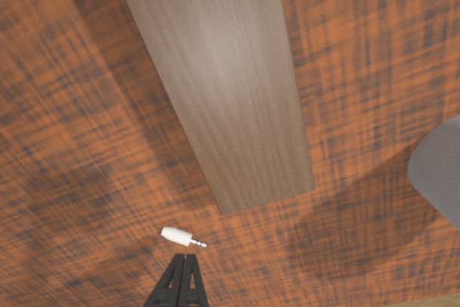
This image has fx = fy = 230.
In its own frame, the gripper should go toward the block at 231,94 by 2.1 centimetres right and 7.3 centimetres up.
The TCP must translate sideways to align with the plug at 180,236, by 1.2 centimetres left.
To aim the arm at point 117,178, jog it 5.3 centimetres left and 1.3 centimetres up.
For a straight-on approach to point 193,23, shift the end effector 0.7 centimetres right and 9.5 centimetres up.
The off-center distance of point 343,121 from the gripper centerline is 8.7 centimetres right.
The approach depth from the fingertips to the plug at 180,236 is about 4.7 centimetres.
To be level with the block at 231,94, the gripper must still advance 1.4 centimetres.
